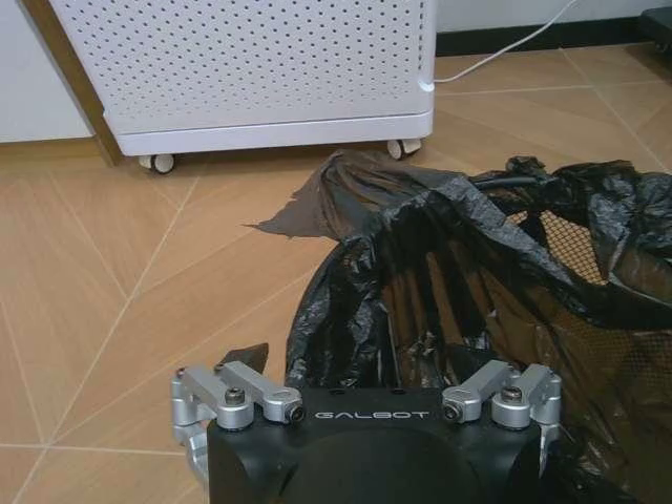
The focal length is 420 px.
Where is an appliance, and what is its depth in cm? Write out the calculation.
Location: (252, 62)
Endpoints: (89, 78), (433, 78)
Size in pixels = 433 - 89 = 344 px
Real size ≈ 55.3 cm
Distance = focal length × real size / size in pixels = 420 × 55.3 / 344 = 67.5 cm
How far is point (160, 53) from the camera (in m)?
0.630
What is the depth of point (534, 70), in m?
0.939
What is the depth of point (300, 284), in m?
0.554
